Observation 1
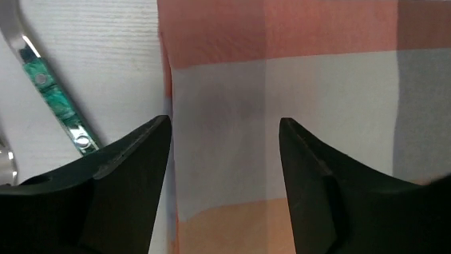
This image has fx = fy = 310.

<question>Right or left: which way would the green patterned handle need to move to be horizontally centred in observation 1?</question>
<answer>Right.</answer>
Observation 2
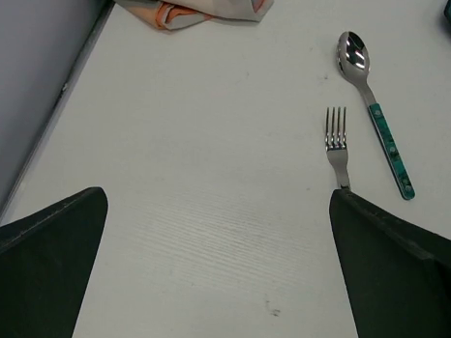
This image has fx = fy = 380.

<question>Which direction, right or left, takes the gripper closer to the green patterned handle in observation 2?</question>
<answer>Right.</answer>
